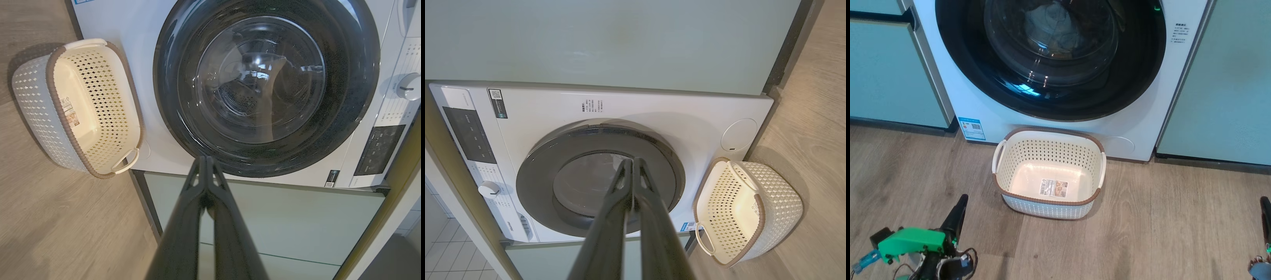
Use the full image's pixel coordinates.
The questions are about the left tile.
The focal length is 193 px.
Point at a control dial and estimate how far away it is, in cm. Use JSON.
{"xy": [411, 86], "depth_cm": 39.5}
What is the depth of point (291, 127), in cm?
48.2
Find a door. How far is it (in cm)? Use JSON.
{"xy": [265, 85], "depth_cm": 46.1}
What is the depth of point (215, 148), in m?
0.526
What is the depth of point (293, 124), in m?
0.478
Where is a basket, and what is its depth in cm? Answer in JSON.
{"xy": [74, 104], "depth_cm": 51.0}
